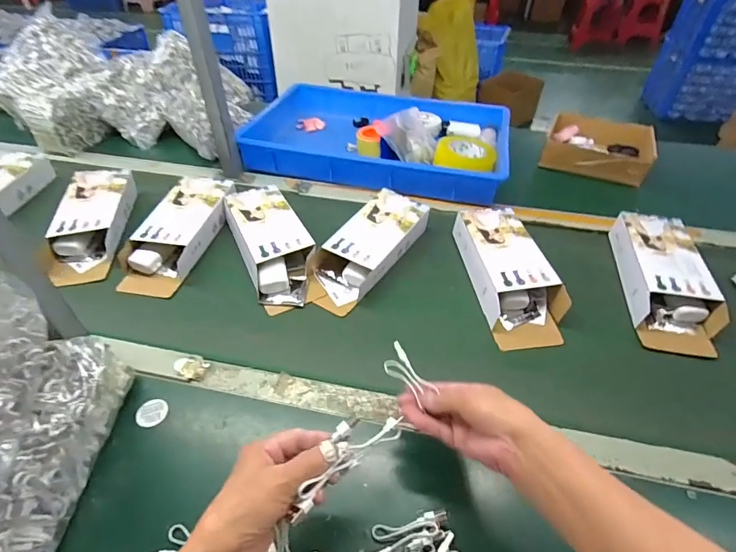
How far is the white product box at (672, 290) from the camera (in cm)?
64.1
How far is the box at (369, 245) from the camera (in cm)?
68.6
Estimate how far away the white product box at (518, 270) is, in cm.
65.5
